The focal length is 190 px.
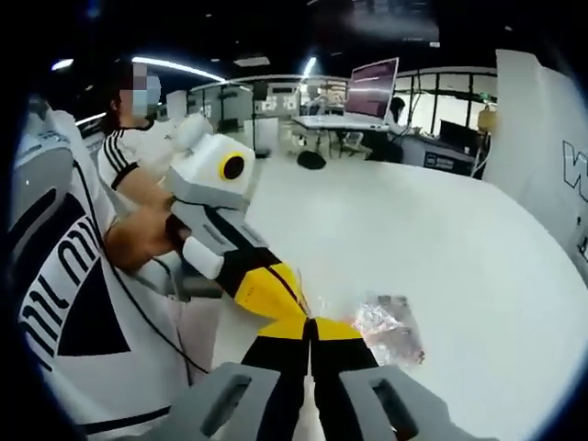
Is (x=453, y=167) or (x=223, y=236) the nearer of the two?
(x=223, y=236)

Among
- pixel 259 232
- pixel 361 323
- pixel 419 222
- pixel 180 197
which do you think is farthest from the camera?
pixel 419 222

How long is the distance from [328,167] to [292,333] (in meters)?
0.525

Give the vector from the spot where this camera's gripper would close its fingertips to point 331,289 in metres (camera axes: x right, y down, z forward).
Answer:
(0.015, 0.007, 0.069)

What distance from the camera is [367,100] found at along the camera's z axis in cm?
57.3

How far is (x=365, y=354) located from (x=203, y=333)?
1.037 ft

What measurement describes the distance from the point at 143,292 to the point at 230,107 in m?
6.254

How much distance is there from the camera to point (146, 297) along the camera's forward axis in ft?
0.708

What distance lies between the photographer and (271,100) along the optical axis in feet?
15.758

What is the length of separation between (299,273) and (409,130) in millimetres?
2591

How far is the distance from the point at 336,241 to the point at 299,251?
0.055m

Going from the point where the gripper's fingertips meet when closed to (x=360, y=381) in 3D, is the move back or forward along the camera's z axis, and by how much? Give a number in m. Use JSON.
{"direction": "back", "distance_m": 0.079}

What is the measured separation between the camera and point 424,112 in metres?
3.288

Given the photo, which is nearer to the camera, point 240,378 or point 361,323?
point 240,378

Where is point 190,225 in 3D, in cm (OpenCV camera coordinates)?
(-8.4, -0.3, 12.5)

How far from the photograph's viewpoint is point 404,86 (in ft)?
11.877

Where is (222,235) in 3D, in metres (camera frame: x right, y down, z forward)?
(-0.064, 0.004, 0.142)

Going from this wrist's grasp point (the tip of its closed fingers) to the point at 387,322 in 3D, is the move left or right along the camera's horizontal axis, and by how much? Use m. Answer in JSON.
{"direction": "right", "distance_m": 0.067}

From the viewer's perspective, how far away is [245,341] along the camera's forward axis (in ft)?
0.474

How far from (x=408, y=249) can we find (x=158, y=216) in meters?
0.311

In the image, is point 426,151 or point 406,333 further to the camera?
point 426,151

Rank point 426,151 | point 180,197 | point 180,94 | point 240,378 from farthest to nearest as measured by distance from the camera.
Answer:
point 180,94 > point 426,151 > point 180,197 > point 240,378

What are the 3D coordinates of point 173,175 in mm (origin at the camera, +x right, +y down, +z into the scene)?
(-112, -46, 133)

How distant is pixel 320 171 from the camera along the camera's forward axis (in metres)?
0.517

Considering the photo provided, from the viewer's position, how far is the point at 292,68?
4135 millimetres

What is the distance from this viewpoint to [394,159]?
2.266 metres

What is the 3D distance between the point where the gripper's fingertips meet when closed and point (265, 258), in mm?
58
